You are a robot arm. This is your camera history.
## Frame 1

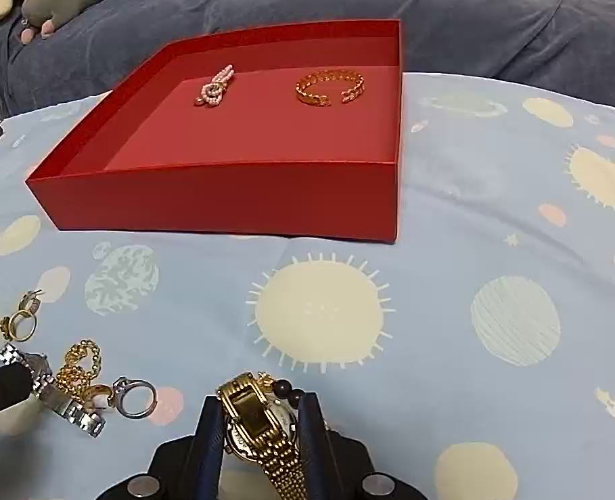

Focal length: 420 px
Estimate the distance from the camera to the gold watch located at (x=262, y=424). The camera is 0.12 m from the gold watch located at (x=262, y=424).
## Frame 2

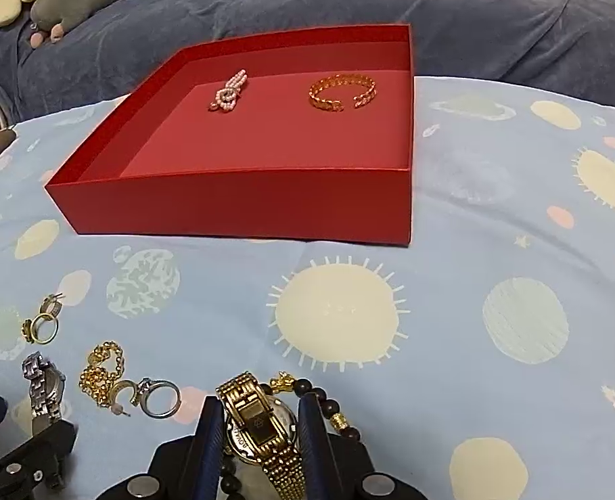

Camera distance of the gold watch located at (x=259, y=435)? I'd say 0.12 m.
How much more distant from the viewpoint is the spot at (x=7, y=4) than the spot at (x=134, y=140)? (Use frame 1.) My estimate is 0.52 m.
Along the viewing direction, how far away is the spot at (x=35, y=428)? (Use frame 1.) Somewhere near 0.16 m.
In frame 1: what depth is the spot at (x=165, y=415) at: Estimated at 0.17 m.
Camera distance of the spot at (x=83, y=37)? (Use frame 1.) Maybe 0.84 m.
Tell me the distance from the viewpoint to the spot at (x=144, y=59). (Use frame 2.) Roughly 0.85 m.
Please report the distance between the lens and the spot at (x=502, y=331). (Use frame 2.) Around 0.18 m.
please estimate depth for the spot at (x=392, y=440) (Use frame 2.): Estimated at 0.15 m.
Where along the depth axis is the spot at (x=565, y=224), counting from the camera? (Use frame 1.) It's roughly 0.21 m from the lens.
